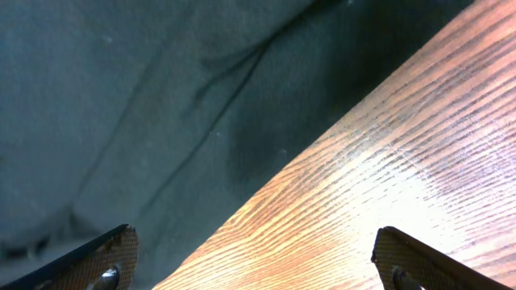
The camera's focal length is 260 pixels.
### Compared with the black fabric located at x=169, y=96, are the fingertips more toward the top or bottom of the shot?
The fingertips are nearer the bottom of the shot than the black fabric located at x=169, y=96.

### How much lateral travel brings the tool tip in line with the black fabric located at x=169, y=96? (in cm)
Should be 5.7 cm to the left.

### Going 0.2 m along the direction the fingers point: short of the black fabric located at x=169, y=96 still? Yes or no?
No.

